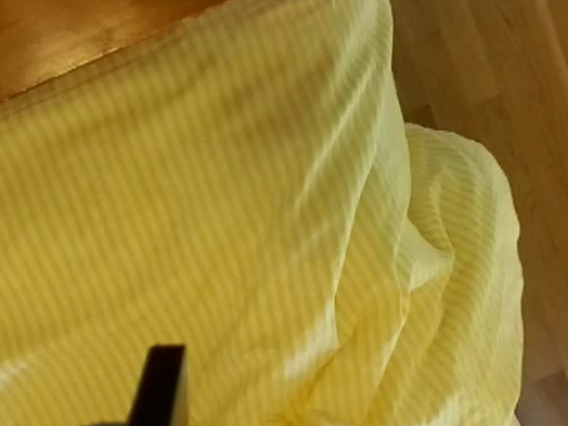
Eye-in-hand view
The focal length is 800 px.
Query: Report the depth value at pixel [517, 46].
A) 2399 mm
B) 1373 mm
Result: B) 1373 mm
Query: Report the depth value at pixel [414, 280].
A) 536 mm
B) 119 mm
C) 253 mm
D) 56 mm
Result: A) 536 mm
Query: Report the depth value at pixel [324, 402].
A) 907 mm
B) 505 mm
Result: B) 505 mm
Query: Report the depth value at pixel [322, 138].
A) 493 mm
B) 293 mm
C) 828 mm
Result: A) 493 mm
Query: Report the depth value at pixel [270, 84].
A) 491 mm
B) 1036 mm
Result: A) 491 mm
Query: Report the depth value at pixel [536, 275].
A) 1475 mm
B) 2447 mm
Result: A) 1475 mm
